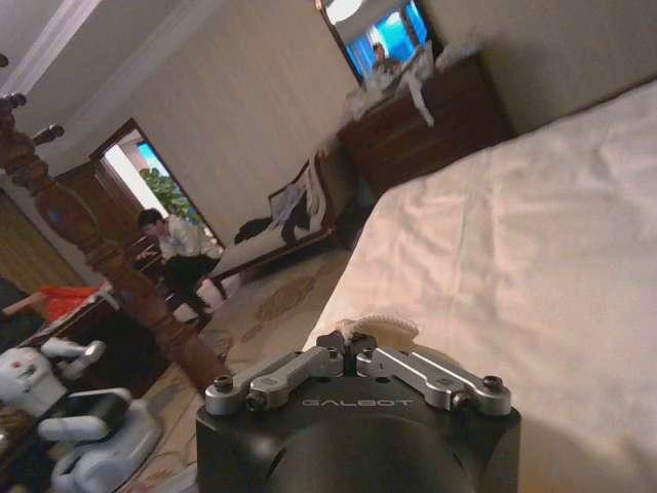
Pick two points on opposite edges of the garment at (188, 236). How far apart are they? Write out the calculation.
Real size ≈ 44.2 cm
Edge pixels: (159, 238), (206, 236)
Size in the image = √((206 − 159)² + (238 − 236)²) = 47 px
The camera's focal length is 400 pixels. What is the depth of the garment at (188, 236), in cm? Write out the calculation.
Distance from the camera = focal length × real size / size in the image = 400 × 44.2 / 47 = 376.2 cm
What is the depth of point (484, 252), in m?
0.944
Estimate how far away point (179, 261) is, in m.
3.840
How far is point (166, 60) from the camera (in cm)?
395.9
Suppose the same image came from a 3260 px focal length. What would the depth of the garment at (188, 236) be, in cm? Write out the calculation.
Distance from the camera = focal length × real size / size in the image = 3260 × 44.2 / 47 = 3065.8 cm
